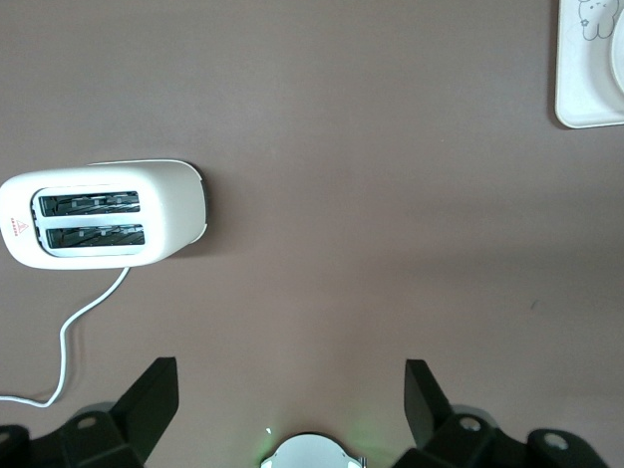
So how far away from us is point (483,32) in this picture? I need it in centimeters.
about 55.8 cm
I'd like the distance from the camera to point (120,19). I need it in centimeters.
about 58.1 cm
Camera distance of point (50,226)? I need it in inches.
about 19.5 in
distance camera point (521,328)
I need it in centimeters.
about 64.9 cm
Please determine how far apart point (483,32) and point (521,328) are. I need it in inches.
about 18.7 in
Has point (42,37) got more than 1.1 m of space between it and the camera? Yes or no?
no
